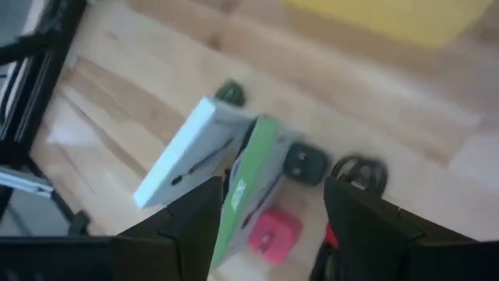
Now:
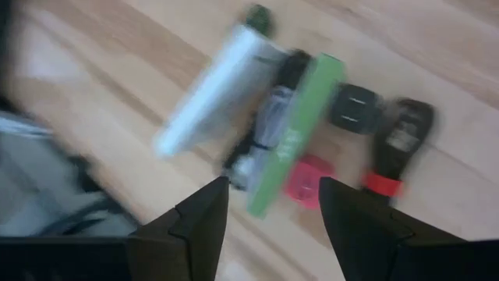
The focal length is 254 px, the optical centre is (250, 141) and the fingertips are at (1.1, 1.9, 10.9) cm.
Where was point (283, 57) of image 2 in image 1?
[247, 122]
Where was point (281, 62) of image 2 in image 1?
[247, 126]
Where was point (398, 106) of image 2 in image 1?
[348, 160]
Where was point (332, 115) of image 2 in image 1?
[287, 169]
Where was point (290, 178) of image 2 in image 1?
[253, 230]
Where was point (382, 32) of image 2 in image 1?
[333, 101]
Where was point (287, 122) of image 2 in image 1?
[239, 173]
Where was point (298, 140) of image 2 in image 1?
[244, 189]
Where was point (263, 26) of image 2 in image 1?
[234, 97]
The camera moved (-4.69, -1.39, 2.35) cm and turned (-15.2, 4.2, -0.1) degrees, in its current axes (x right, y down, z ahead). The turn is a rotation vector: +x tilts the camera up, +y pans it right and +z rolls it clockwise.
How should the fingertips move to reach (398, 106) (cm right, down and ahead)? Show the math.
Match in image 1: (348, 160)
Lens distortion: small
Without the rotation = (348, 160) rotated by (15.2, -4.2, 0.1) degrees = (328, 92)
Parallax in x = 328 - 398 = -70 px
Pixels from centre = 328 - 250 = 78 px
Depth = (focal length * move right - pixels from centre * move ahead) / parallax = (254 * (-4.69) - 78 * 2.35) / (-70) = (-1191.26 - 183.3) / (-70) = -1374.56 / (-70) = 19.6 cm
Right of the camera = (x - centre x) * depth / focal length = (398 - 250) * 19.6 / 254 = 11.4 cm
Down from the camera = (y - centre y) * depth / focal length = (106 - 141) * 19.6 / 254 = -2.7 cm
From the fingertips = (right, down, depth) - fingertips = (11.4, -2.7, 19.6) - (1.1, 1.9, 10.9) = (10.3, -4.6, 8.7) cm
Between the fingers? no
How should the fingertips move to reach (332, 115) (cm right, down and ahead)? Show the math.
Match in image 1: (287, 169)
Lens distortion: small
Without the rotation = (287, 169) rotated by (15.2, -4.2, 0.1) degrees = (268, 101)
Parallax in x = 268 - 332 = -64 px
Pixels from centre = 268 - 250 = 18 px
Depth = (focal length * move right - pixels from centre * move ahead) / parallax = (254 * (-4.69) - 18 * 2.35) / (-64) = (-1191.26 - 42.3) / (-64) = -1233.56 / (-64) = 19.3 cm
Right of the camera = (x - centre x) * depth / focal length = (332 - 250) * 19.3 / 254 = 6.2 cm
Down from the camera = (y - centre y) * depth / focal length = (115 - 141) * 19.3 / 254 = -2.0 cm
From the fingertips = (right, down, depth) - fingertips = (6.2, -2.0, 19.3) - (1.1, 1.9, 10.9) = (5.1, -3.9, 8.4) cm
Between the fingers? no
